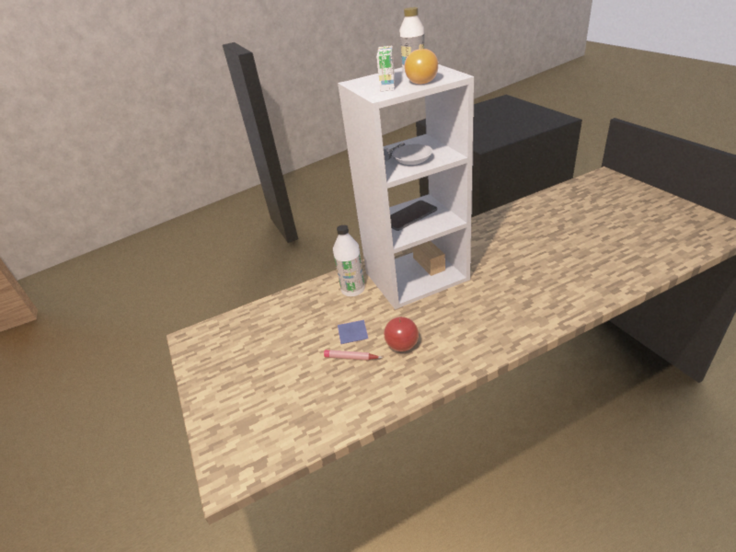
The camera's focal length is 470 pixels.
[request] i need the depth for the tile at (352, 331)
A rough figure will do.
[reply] The z-distance from the camera to the tile at (352, 331) is 120 centimetres.
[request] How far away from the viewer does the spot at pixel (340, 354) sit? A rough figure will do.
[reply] Looking through the camera, the spot at pixel (340, 354) is about 112 centimetres away.
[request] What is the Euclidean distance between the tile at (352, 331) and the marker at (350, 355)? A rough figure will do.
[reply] The distance from the tile at (352, 331) to the marker at (350, 355) is 9 centimetres.
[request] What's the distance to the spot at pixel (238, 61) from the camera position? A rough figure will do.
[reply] The spot at pixel (238, 61) lies at roughly 218 centimetres from the camera.
